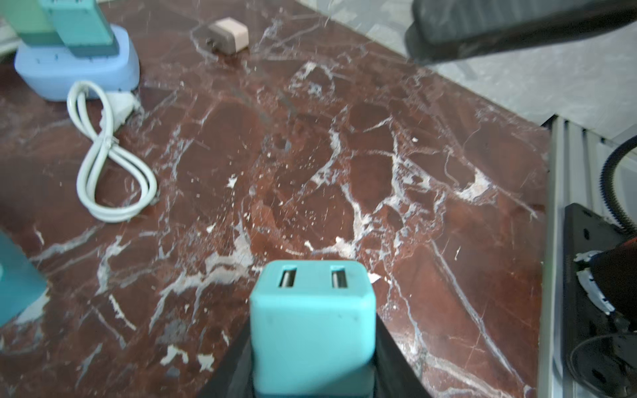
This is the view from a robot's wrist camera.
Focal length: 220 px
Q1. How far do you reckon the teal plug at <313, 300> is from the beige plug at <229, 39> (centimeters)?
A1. The distance is about 37.6 cm.

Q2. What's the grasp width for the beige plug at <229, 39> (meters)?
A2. Around 0.052 m across.

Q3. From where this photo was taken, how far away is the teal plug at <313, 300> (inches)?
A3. Roughly 2.7 in from the viewpoint.

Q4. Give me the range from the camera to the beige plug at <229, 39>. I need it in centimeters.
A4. Looks like 32.4 cm.

